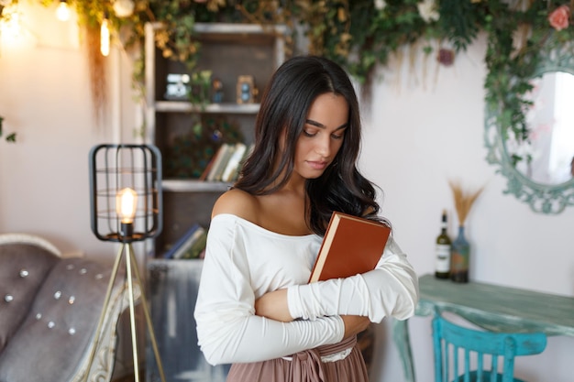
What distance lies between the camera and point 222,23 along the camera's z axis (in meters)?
2.98

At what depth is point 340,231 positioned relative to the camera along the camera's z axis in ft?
3.75

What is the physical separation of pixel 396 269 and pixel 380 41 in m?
1.75

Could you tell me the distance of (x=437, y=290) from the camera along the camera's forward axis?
240 cm

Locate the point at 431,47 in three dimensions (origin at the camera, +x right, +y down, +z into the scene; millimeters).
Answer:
(725, -723, 2666)

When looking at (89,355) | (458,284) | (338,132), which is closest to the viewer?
(338,132)

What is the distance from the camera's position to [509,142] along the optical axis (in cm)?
249

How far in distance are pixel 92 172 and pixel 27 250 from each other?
1.91 feet

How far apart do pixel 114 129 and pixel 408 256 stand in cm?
183

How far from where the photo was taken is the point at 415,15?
250 centimetres

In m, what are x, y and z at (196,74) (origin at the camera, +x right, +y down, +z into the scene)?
(-0.49, -0.63, 2.88)

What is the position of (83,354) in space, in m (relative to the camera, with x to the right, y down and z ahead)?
(-0.83, 0.67, 2.18)

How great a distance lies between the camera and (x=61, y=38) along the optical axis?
2865 millimetres

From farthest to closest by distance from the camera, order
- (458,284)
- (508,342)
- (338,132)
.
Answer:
(458,284)
(508,342)
(338,132)

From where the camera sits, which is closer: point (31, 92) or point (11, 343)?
point (11, 343)

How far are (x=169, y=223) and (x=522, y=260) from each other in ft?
6.32

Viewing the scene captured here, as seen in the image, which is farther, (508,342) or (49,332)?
(49,332)

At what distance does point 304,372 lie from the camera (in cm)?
122

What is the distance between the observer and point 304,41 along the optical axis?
307 centimetres

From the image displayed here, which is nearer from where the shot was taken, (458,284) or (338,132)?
(338,132)

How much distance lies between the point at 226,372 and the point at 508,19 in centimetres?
221

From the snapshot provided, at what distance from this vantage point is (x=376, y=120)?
2.94 m

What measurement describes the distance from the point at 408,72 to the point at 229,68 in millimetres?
1038
